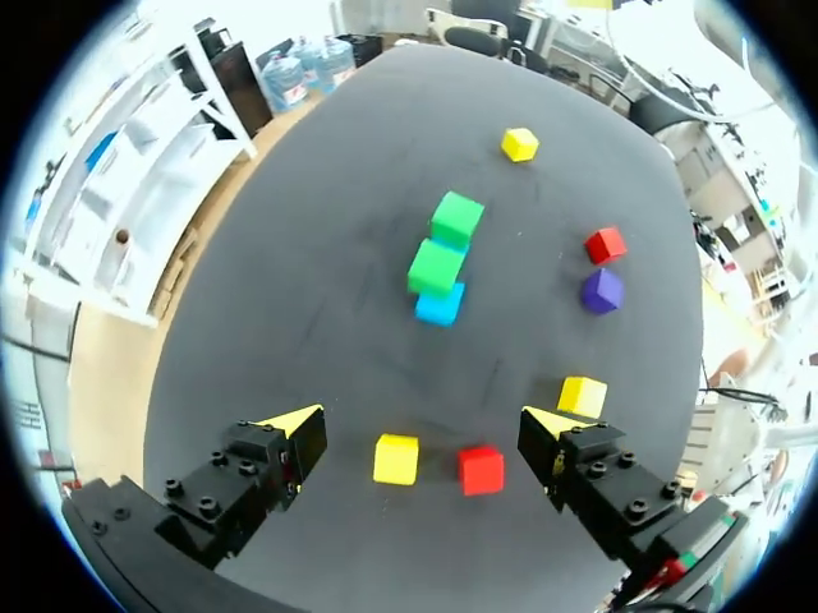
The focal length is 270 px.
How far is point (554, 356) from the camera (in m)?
0.223
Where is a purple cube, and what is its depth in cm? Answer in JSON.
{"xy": [603, 290], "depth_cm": 20.9}
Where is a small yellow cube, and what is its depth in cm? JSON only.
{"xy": [583, 395], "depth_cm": 18.6}
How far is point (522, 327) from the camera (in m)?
0.229
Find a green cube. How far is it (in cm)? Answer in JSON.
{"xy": [436, 267], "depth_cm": 17.7}
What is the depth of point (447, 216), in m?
0.187
